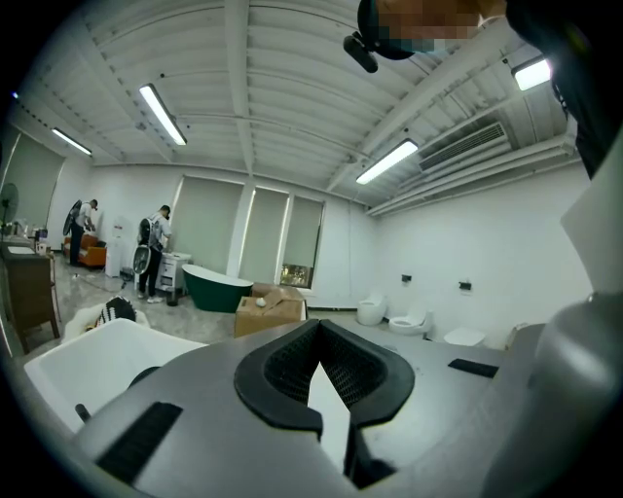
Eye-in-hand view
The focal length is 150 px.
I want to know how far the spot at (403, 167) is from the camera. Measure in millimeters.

About 2107 millimeters from the camera.

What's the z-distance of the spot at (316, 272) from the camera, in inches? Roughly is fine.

Around 127 inches.

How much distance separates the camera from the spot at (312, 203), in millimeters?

It's about 3398 millimeters away.

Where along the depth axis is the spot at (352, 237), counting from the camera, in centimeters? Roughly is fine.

Close to 350 centimeters.

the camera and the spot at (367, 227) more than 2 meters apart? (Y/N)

Y

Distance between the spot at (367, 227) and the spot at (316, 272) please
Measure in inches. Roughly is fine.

About 69 inches.

